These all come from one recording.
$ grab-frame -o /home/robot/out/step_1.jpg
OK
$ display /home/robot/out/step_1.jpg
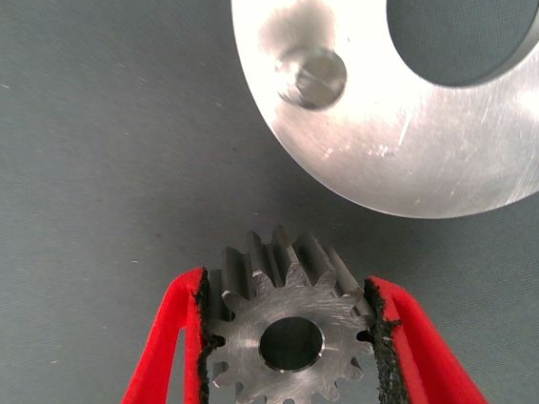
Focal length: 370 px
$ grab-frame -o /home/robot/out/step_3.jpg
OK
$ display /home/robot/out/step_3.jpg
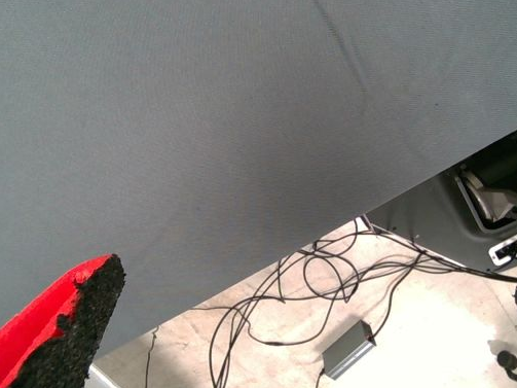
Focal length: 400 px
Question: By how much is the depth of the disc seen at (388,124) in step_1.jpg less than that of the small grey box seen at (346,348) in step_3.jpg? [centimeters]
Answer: 129.5cm

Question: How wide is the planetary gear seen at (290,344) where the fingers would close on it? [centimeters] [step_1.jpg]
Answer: roughly 3.7cm

